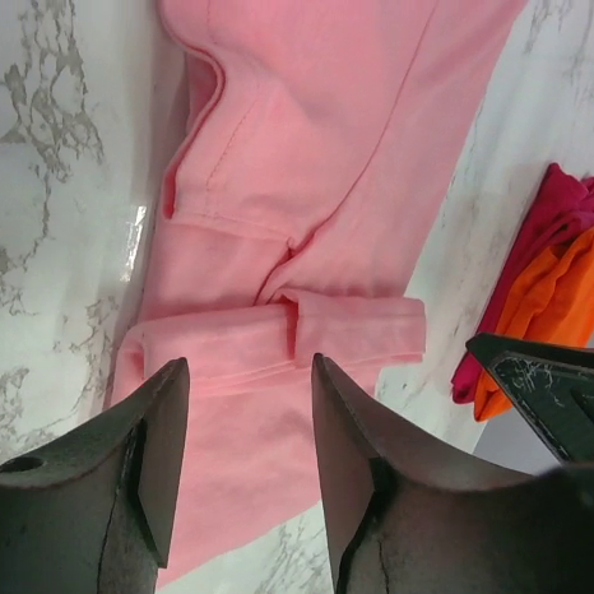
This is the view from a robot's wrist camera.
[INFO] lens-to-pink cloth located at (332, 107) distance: 21 centimetres
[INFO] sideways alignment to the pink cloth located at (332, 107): right by 3 centimetres
